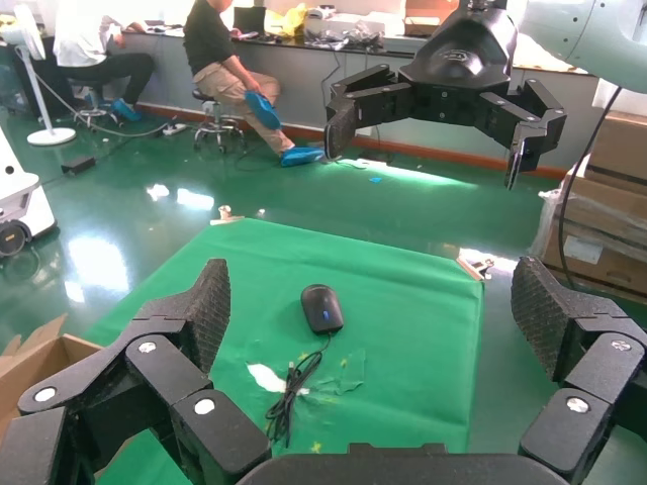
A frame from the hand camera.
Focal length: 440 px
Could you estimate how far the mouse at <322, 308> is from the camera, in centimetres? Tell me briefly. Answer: From where the picture was taken, the mouse at <322, 308> is about 74.8 centimetres away.
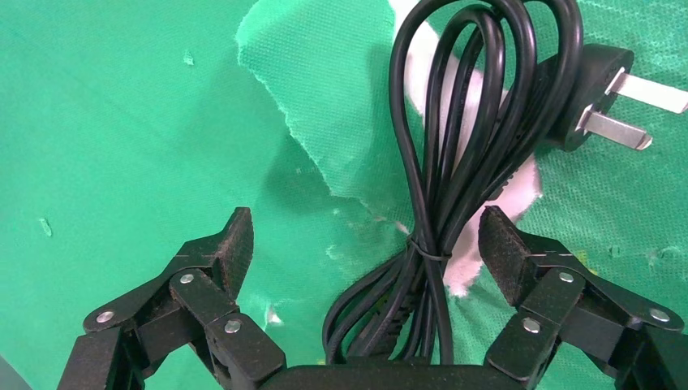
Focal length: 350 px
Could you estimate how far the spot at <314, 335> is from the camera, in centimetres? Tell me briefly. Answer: From where the picture was taken, the spot at <314, 335> is about 21.4 centimetres away.
